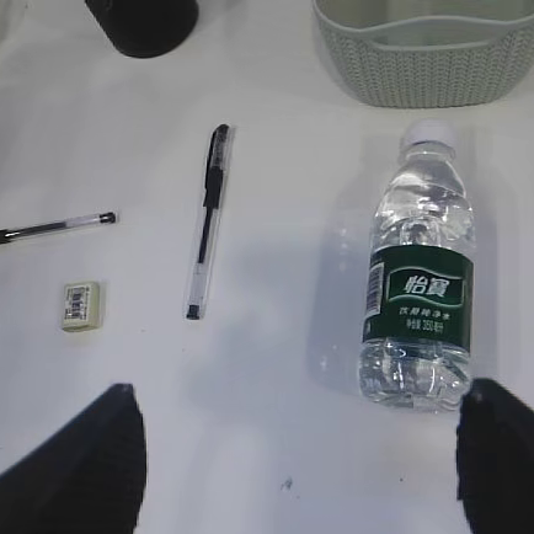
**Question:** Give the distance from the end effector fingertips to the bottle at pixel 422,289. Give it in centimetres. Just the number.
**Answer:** 21.2

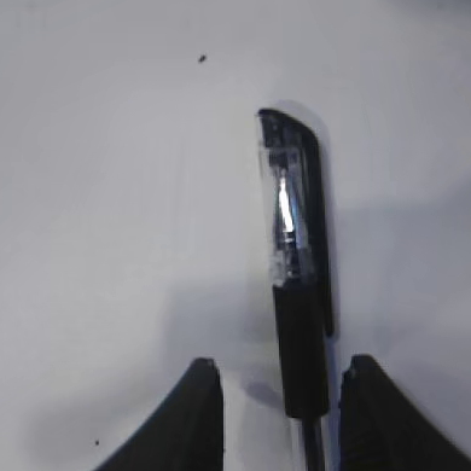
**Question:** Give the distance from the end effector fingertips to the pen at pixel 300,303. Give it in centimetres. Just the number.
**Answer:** 1.8

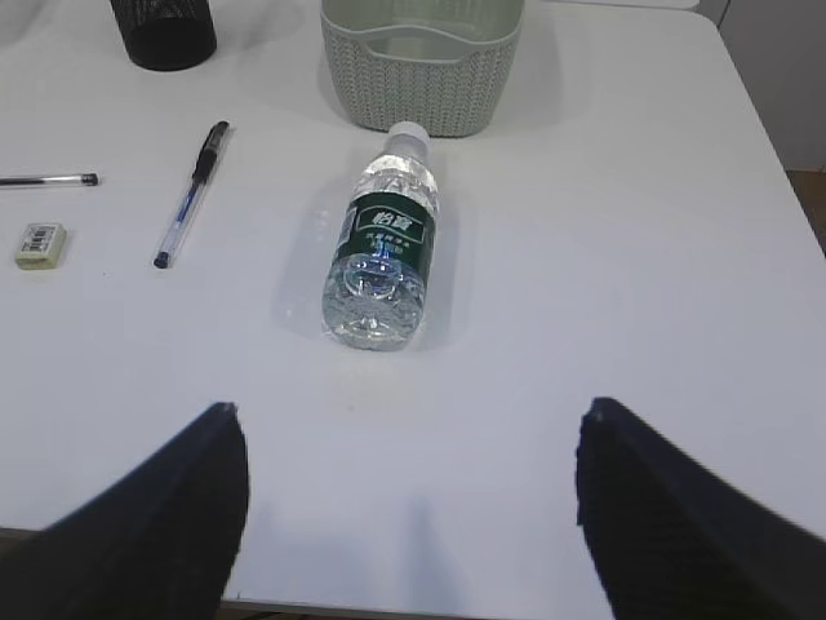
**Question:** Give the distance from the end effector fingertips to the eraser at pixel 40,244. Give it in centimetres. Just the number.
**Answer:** 38.7

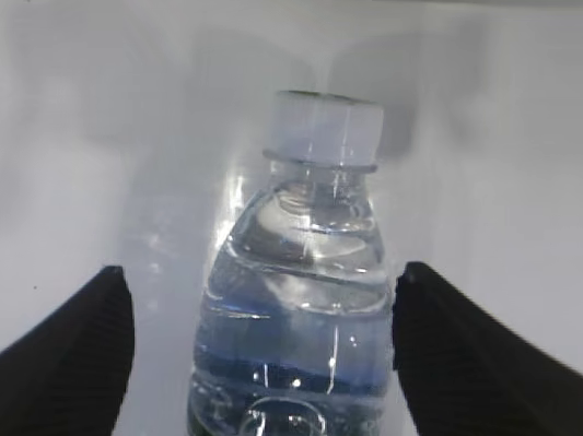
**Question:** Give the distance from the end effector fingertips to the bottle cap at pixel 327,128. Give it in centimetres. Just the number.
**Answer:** 4.6

